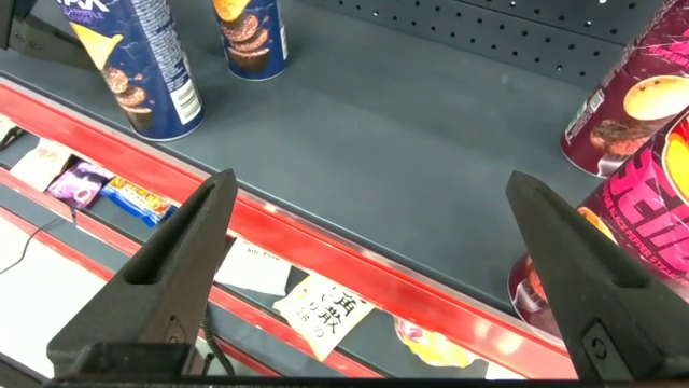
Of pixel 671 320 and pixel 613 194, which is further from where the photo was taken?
pixel 613 194

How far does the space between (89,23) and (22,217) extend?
52.36 inches

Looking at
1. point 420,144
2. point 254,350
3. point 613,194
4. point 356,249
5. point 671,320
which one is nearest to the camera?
point 671,320

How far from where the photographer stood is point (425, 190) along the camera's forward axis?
0.953 ft

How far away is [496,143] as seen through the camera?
0.327 meters

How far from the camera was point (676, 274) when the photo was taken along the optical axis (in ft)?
0.456

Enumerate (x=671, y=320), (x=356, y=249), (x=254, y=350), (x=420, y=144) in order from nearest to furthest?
1. (x=671, y=320)
2. (x=356, y=249)
3. (x=420, y=144)
4. (x=254, y=350)

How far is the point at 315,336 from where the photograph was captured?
23.43 inches

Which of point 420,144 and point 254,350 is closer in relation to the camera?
point 420,144

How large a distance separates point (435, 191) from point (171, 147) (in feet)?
0.749

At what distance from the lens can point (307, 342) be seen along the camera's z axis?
0.623m

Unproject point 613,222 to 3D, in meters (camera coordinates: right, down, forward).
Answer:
(0.125, 0.012, 0.160)

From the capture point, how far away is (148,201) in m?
0.728

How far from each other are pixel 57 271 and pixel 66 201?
1.916 feet

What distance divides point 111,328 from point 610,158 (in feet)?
1.167

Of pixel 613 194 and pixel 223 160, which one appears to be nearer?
pixel 613 194

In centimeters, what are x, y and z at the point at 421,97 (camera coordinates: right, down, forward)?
(8.2, -10.1, 36.2)

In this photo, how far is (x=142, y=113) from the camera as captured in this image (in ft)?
0.920

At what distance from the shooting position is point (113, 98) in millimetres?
342

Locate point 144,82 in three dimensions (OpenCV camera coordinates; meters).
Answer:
(-0.145, -0.083, 0.259)

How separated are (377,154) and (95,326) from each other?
264 millimetres

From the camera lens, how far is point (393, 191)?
28.8 cm

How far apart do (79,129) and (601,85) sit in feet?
1.503
